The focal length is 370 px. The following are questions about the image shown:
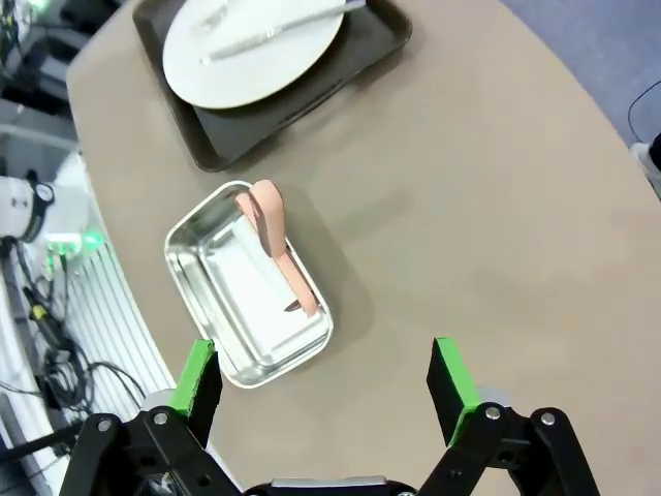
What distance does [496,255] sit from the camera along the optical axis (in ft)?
1.096

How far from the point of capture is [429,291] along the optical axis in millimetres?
351

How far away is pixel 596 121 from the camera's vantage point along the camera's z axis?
0.305m

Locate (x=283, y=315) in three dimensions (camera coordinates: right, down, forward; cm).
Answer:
(-5.1, 6.4, 38.8)

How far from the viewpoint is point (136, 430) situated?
0.283 feet

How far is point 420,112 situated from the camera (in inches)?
14.11

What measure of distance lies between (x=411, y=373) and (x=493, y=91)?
300 mm

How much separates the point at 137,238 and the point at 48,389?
0.585 meters

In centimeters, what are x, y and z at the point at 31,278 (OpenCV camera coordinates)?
(-72.9, 5.7, 69.9)

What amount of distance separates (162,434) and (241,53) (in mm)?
450

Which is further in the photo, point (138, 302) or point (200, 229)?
point (138, 302)

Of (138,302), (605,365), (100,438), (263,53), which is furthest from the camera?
(138,302)

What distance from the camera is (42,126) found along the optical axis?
5.384ft

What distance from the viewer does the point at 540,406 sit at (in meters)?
0.314

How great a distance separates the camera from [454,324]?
0.342 m

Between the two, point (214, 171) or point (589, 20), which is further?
point (589, 20)

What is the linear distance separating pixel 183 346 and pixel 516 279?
38.0 cm

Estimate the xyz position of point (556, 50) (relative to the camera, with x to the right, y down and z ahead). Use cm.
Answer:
(79.0, -72.1, 100.7)

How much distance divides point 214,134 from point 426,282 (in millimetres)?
297

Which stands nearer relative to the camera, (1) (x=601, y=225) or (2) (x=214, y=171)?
(1) (x=601, y=225)

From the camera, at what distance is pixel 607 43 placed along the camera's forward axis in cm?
95.1

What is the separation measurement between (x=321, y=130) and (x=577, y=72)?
45.71 inches

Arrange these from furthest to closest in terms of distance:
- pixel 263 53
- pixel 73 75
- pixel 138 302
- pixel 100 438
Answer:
pixel 73 75 > pixel 138 302 > pixel 263 53 > pixel 100 438
